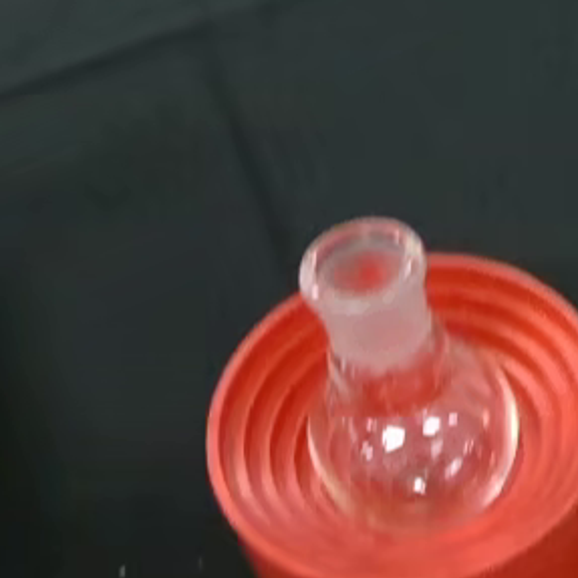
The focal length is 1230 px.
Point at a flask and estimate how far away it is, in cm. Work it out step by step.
Location: (399, 417)
Edges: (402, 222), (419, 528)
Size in the image = sqrt((419 - 402)^2 + (528 - 222)^2) = 306 px
Actual size ≈ 7.1 cm
Distance = focal length * actual size / size in the image = 1230 * 7.1 / 306 = 28.5 cm
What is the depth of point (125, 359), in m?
0.378
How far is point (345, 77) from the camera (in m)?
0.461
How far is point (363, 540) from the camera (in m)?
0.272
